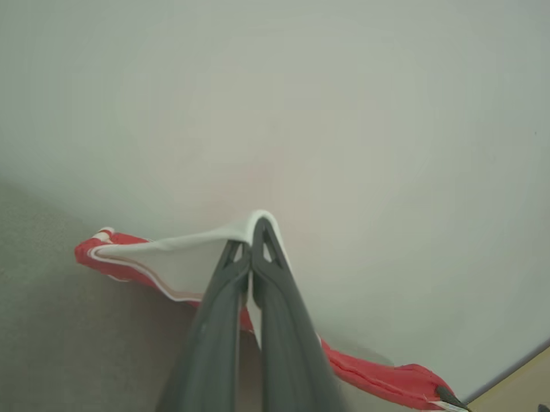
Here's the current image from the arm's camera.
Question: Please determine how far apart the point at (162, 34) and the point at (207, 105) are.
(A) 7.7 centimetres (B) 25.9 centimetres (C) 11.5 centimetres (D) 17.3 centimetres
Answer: (C)

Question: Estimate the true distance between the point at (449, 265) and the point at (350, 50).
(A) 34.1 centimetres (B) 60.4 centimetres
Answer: (B)

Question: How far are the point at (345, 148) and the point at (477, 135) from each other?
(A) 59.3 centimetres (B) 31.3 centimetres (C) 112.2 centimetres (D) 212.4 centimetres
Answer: (B)

